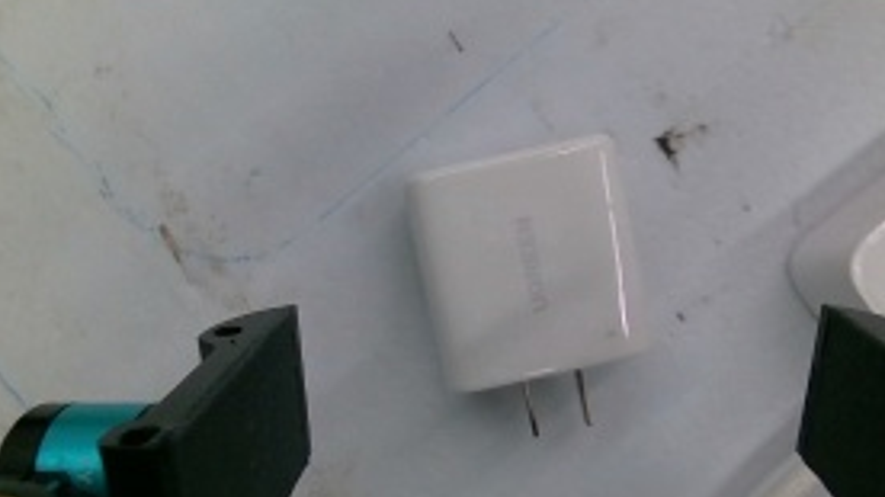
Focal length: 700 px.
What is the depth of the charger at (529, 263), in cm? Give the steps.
Real size ≈ 4.8 cm
Edges: (506, 154), (553, 374)
Size in pixels = sqrt((553 - 506)^2 + (374 - 154)^2) = 225 px
Distance = focal length * real size / size in pixels = 700 * 4.8 / 225 = 14.9 cm
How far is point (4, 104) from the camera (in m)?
0.17
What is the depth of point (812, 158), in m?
0.17
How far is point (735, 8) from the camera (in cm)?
17.1
